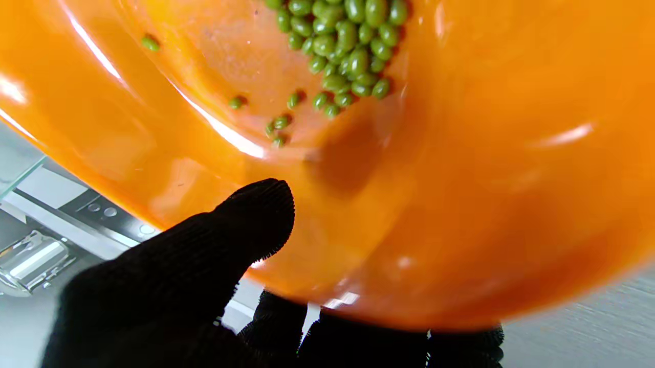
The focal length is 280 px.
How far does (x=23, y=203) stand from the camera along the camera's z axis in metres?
0.54

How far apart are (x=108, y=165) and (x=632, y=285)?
22.3 cm

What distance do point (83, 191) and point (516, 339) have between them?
71.4cm

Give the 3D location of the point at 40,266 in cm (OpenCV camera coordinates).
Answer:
(-44.3, 11.2, 43.6)

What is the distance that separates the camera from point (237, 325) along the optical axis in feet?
1.18

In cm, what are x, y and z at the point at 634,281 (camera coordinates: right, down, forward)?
(12.8, 3.5, 11.1)

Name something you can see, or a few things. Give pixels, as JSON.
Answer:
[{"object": "bowl", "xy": [460, 179]}]

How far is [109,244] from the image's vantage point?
1.498 ft

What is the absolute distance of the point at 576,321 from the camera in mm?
153

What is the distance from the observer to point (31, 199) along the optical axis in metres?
0.54

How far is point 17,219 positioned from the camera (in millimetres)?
513

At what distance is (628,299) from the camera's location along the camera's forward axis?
0.12 metres

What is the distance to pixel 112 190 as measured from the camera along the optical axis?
0.380 ft
